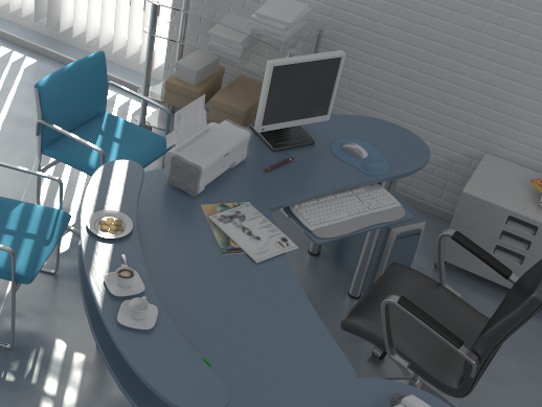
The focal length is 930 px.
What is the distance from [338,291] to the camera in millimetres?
4508

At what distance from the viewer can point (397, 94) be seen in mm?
4956

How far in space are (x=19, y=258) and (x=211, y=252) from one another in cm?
86

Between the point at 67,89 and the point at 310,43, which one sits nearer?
the point at 67,89

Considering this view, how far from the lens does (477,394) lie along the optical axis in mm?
4120

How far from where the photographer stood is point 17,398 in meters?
3.62

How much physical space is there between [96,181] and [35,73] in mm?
2547

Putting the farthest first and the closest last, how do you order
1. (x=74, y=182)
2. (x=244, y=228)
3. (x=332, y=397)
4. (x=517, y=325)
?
(x=74, y=182), (x=244, y=228), (x=517, y=325), (x=332, y=397)

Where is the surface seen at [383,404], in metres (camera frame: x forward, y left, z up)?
(2.93, -0.35, -0.63)

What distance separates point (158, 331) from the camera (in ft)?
9.19

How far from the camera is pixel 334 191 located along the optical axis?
3.86 metres

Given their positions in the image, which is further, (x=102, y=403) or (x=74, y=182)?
(x=74, y=182)

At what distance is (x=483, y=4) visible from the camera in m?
4.53

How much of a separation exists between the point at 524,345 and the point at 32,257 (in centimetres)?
231

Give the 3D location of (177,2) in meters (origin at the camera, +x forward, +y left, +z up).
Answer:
(4.81, 0.49, 1.04)

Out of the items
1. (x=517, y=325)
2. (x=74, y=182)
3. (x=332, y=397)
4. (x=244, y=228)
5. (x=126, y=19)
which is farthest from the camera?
(x=126, y=19)

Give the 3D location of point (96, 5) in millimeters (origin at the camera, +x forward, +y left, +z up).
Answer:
(5685, 1077, 1223)

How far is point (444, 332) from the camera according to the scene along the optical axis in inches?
135

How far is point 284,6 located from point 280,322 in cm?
212

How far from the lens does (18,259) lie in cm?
367

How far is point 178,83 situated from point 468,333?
2101 mm

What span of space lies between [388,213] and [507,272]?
52 cm

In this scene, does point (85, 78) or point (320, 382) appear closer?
point (320, 382)
